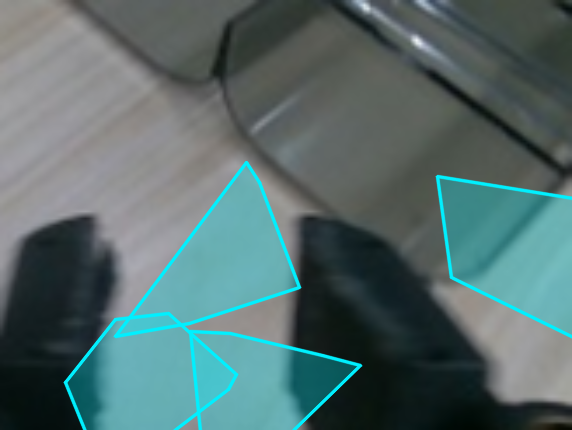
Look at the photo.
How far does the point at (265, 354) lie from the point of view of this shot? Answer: 6.1 inches
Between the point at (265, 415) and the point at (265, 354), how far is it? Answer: 0.4 inches
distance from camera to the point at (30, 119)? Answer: 6.7 inches
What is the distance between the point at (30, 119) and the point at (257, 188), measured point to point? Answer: 1.9 inches
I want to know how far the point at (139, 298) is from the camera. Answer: 6.1 inches
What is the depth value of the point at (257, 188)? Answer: 6.8 inches
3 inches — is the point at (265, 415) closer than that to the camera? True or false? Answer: false
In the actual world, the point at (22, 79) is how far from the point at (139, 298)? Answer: 2.2 inches
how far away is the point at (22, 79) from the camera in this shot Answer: 6.9 inches
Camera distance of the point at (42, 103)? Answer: 6.8 inches
